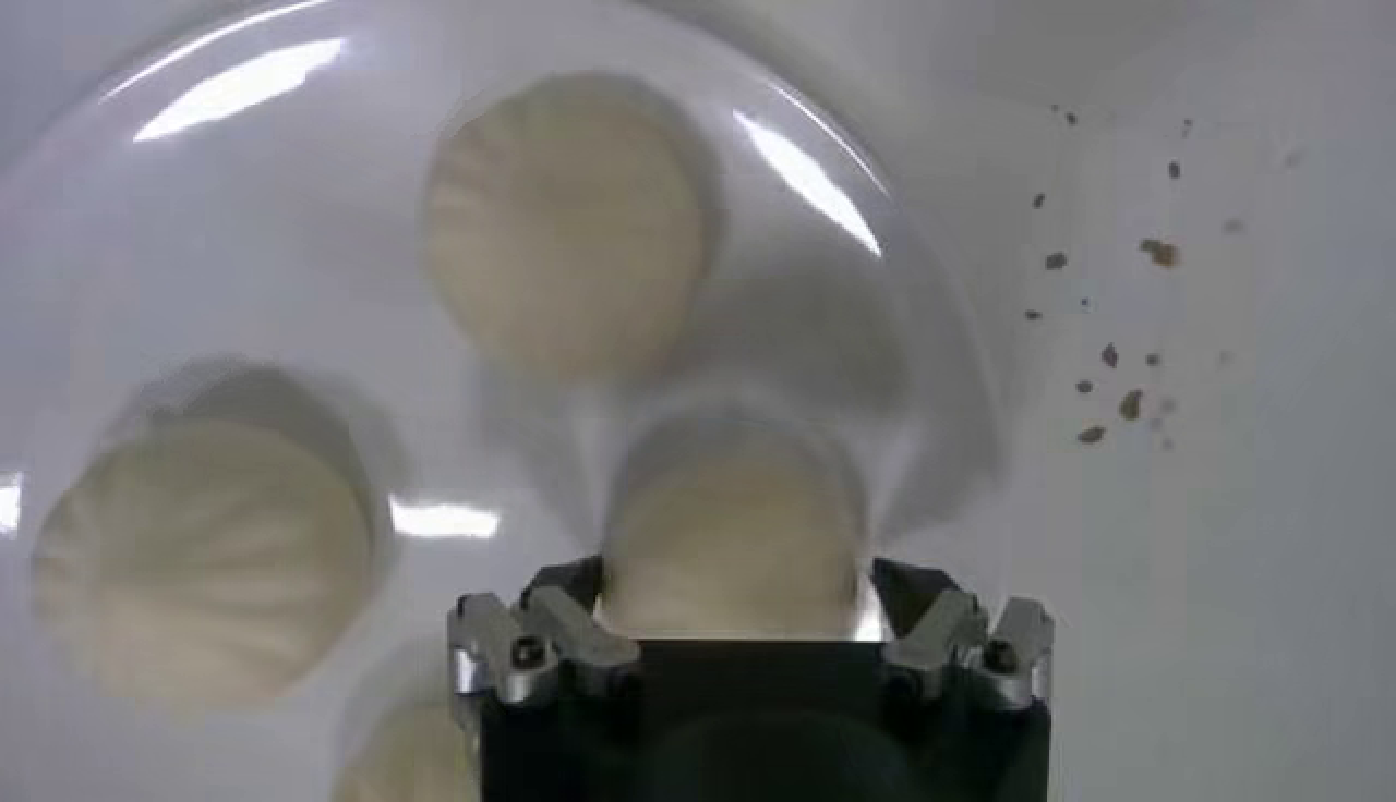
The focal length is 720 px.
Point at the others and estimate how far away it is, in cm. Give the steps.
Pixel: (203, 556)
Edges: (91, 676), (312, 456)
Size in pixels = √((312 - 91)² + (676 - 456)²) = 312 px
True size ≈ 9.3 cm
Distance from the camera = focal length · true size / size in pixels = 720 · 9.3 / 312 = 21.5 cm
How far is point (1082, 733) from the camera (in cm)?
27.2
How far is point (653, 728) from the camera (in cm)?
13.7
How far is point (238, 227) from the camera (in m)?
0.21
